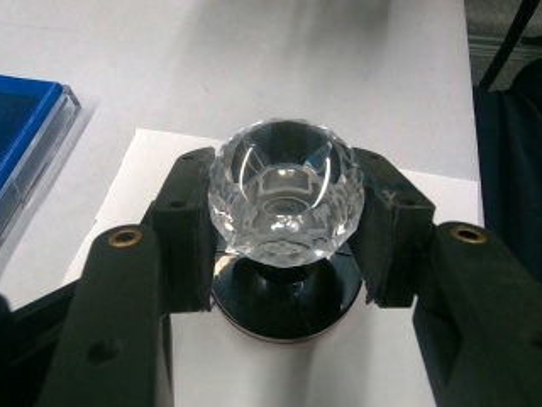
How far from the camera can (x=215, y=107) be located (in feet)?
0.568

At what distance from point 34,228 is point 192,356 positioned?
8.4 cm

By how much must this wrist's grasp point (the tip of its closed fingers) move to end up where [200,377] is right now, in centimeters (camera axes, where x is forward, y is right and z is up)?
(1.1, -2.4, -6.1)

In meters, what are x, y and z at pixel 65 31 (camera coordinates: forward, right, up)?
(0.202, -0.116, 0.097)

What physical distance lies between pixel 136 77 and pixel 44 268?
102 mm

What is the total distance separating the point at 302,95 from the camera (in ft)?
0.576

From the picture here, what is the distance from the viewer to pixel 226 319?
127 mm

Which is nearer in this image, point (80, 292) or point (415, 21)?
point (80, 292)

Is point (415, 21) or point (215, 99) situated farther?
point (415, 21)

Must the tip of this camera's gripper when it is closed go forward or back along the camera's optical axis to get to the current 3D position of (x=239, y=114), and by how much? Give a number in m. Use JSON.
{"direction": "forward", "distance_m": 0.063}

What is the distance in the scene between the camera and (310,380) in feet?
0.390

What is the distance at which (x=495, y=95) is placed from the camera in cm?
28.1

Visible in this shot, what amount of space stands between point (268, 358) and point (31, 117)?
0.446 ft

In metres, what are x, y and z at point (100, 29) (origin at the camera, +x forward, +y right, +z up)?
(0.202, -0.095, 0.097)

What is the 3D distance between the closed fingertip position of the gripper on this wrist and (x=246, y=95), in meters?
0.084

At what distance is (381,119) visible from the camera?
0.552 feet

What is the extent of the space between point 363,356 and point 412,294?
5.0cm

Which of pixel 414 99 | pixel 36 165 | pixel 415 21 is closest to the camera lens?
pixel 36 165

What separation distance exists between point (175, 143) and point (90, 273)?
108 millimetres

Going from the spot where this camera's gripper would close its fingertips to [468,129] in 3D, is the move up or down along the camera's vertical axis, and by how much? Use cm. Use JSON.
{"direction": "up", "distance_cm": 2.8}

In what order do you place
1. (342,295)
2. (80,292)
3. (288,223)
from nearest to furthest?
1. (80,292)
2. (288,223)
3. (342,295)

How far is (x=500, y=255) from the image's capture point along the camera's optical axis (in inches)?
2.75

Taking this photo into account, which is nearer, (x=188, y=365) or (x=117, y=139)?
(x=188, y=365)

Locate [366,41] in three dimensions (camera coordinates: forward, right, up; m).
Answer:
(0.191, 0.049, 0.084)

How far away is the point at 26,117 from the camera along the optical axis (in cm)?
15.2

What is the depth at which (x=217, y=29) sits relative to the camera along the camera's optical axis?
19.9cm
